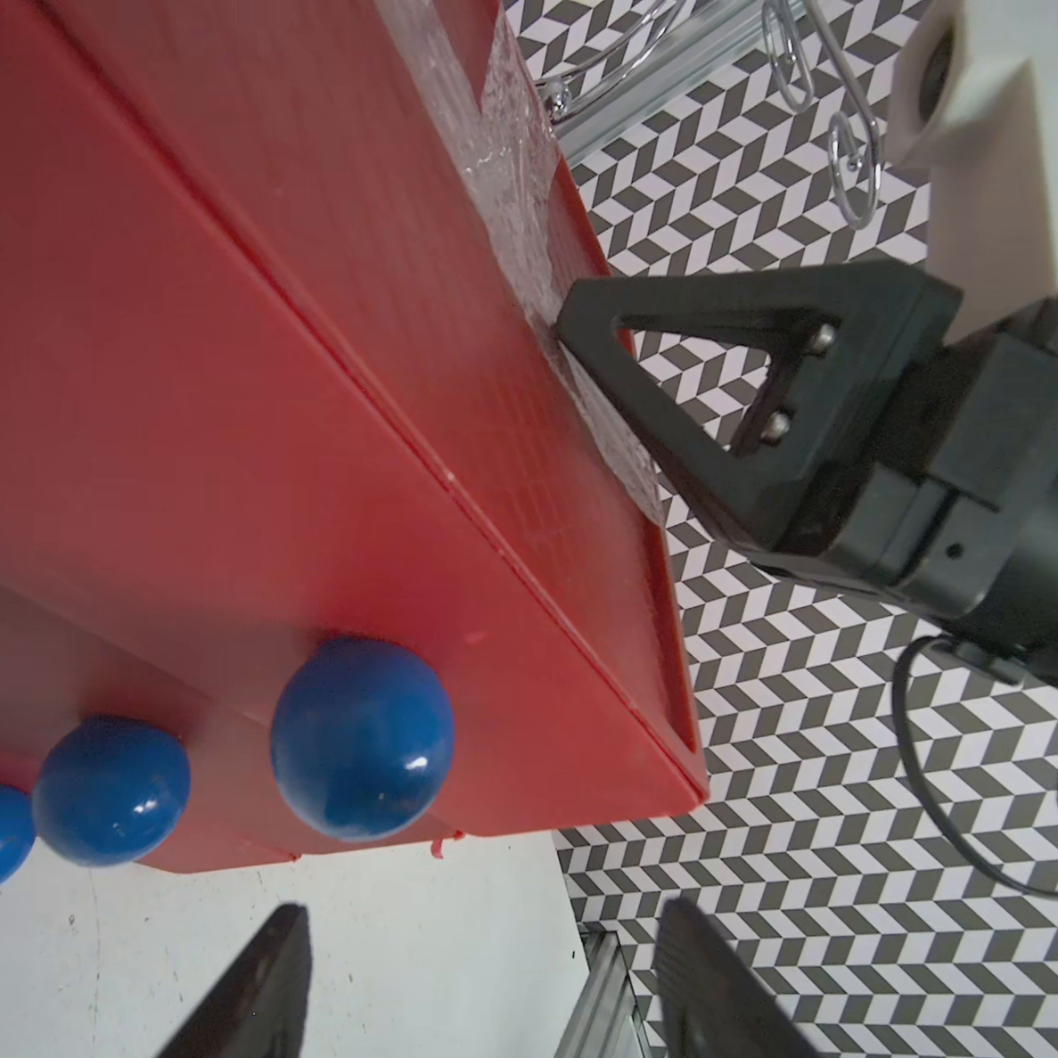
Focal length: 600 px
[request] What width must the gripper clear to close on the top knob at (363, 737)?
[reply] 1.1 inches.
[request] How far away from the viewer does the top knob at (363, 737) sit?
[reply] 3.5 inches.
